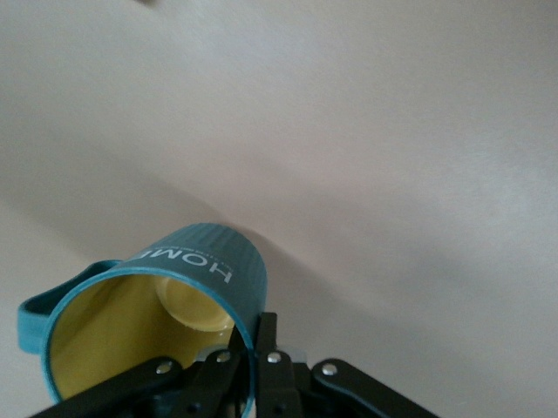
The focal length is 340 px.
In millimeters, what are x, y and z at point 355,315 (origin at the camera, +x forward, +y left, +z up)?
(246, -54, -77)

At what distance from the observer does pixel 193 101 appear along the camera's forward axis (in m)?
0.22

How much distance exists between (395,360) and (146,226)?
21.0 centimetres

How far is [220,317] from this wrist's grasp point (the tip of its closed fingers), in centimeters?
6.0

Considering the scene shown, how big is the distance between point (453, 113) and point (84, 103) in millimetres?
239

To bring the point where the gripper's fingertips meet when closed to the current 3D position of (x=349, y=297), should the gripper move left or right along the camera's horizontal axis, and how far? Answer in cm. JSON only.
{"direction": "right", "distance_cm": 6.0}

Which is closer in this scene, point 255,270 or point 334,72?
point 255,270

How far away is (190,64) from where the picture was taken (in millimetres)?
212

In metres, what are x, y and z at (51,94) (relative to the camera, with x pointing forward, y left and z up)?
(0.224, 0.154, 0.078)

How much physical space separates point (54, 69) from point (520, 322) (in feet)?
1.19

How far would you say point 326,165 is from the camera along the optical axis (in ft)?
0.72

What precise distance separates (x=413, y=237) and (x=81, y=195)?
23.5 cm

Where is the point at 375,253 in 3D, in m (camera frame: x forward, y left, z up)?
(0.233, -0.065, -0.030)

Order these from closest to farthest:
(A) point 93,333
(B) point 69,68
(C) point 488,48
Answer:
(A) point 93,333 < (C) point 488,48 < (B) point 69,68

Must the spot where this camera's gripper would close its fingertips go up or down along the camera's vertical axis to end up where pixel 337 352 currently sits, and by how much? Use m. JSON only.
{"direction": "down", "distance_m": 0.048}

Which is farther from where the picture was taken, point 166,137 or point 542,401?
point 542,401

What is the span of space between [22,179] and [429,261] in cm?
29.5

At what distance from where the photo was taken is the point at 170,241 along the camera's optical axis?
0.526 feet

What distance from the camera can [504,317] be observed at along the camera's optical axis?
23.7 cm

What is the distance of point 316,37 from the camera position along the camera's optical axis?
0.20m

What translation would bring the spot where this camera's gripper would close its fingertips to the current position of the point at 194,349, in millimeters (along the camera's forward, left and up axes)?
(42, 42, -26)

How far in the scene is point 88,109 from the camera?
22.4 centimetres

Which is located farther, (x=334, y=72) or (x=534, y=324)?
(x=534, y=324)

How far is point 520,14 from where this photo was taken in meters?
0.19

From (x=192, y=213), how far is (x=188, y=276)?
118 millimetres

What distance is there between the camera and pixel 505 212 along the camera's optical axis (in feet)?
0.72

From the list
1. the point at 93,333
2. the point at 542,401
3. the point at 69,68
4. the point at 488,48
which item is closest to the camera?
the point at 93,333
